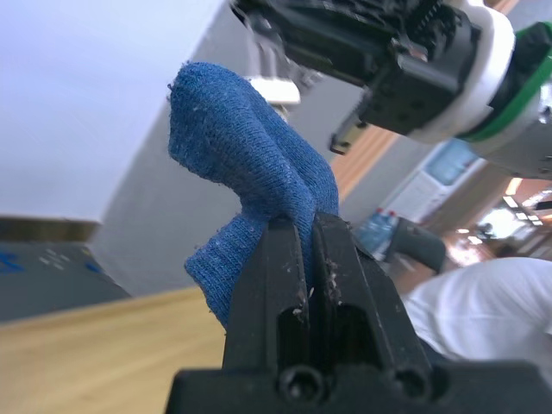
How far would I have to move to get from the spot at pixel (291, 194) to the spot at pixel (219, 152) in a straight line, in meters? 0.025
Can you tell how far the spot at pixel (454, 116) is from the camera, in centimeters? 14.5
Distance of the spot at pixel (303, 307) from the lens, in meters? 0.062
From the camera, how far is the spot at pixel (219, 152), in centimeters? 9.8
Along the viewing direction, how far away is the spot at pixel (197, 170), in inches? 4.1
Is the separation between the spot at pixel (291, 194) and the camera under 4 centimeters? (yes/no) no
